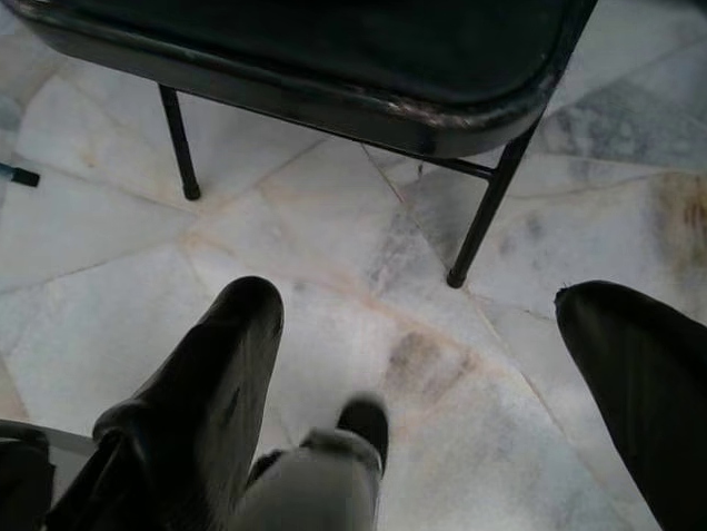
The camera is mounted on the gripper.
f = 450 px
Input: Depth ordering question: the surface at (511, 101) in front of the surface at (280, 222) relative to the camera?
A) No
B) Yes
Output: B) Yes
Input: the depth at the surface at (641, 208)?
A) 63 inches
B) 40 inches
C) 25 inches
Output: C) 25 inches
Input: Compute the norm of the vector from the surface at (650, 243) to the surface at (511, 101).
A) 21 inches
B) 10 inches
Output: A) 21 inches
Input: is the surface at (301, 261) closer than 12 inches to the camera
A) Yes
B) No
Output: B) No
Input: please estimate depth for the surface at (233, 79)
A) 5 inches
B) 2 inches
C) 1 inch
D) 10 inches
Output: D) 10 inches
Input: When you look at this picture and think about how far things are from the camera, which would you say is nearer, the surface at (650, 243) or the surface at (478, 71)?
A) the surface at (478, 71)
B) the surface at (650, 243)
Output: A) the surface at (478, 71)
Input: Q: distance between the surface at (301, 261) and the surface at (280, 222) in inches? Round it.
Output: 3 inches.
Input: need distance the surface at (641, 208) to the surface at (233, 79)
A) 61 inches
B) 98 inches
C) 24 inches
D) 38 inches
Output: C) 24 inches
